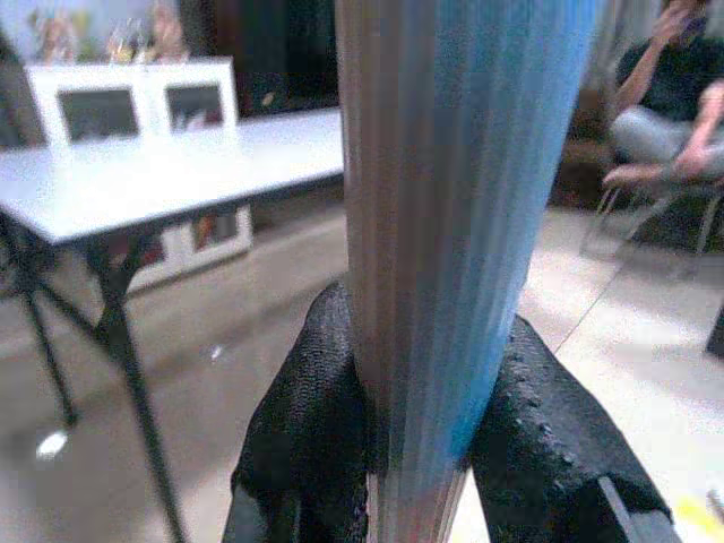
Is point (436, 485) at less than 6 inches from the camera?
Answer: Yes.
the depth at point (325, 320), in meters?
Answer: 0.077 meters.
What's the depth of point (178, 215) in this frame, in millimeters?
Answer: 650 millimeters.
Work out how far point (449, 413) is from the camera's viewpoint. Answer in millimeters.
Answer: 62 millimeters.
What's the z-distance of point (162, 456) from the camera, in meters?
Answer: 0.747 meters.
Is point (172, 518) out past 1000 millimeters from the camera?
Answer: No.
